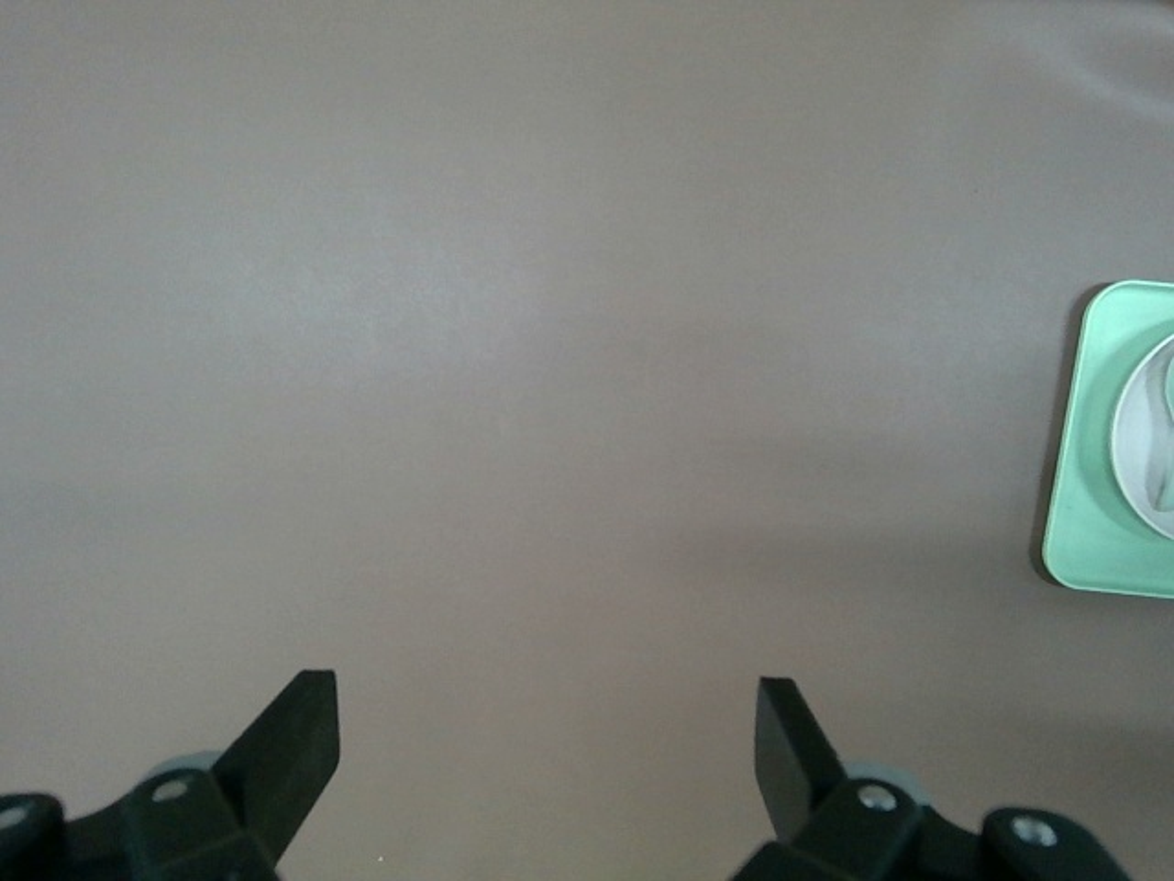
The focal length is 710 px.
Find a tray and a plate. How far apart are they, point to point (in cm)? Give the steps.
Tray: pixel (1083, 479), depth ≈ 60.8 cm
Plate: pixel (1147, 457), depth ≈ 59.6 cm
Gap in the image plane ≈ 5.0 cm
Depth gap = 60.8 − 59.6 = 1.2 cm
Distance = √(gap in the image plane² + depth gap²) = √(5.0² + 1.2²) = 5.1 cm
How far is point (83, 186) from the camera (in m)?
0.607
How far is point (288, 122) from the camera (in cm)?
59.8
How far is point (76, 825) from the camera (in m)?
0.108
